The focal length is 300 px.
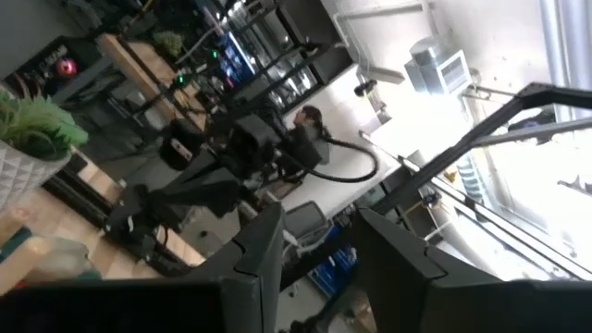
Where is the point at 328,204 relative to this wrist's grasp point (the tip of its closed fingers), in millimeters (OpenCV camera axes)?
(549, 623, 5357)

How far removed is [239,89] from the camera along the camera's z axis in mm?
3371

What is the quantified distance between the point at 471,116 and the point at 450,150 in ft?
10.853

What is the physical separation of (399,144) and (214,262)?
207.54 inches

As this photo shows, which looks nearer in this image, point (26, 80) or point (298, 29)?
point (26, 80)

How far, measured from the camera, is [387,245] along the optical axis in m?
0.074

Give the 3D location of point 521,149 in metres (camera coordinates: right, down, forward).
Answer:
(2.259, -0.204, 3.004)

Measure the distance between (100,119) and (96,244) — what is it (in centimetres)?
254.0

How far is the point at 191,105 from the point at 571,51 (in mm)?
2308

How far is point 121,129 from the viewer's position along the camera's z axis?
2872 millimetres

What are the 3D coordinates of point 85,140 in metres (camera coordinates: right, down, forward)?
(-0.358, -0.050, 0.500)

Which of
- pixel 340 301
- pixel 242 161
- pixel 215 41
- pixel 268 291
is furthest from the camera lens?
pixel 215 41

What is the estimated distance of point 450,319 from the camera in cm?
4.9

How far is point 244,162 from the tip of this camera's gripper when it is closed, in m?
0.262

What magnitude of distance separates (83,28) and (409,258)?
5.075 m

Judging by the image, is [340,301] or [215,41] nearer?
[340,301]

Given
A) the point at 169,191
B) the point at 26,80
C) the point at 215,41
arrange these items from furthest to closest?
the point at 215,41
the point at 26,80
the point at 169,191

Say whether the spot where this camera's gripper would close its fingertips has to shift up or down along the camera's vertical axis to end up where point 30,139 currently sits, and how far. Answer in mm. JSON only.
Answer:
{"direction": "up", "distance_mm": 62}

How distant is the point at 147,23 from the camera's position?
12.804ft

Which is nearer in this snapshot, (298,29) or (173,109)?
(173,109)

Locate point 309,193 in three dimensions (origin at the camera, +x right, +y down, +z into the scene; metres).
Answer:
(0.206, 0.439, 5.460)

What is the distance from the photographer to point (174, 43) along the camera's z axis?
2.656m

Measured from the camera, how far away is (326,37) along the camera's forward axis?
214.82 inches

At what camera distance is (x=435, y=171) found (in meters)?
0.805

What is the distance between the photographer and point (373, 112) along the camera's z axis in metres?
5.565

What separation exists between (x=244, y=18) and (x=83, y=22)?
88.10 inches

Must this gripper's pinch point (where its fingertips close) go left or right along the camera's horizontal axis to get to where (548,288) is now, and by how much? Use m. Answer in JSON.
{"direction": "right", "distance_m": 0.019}
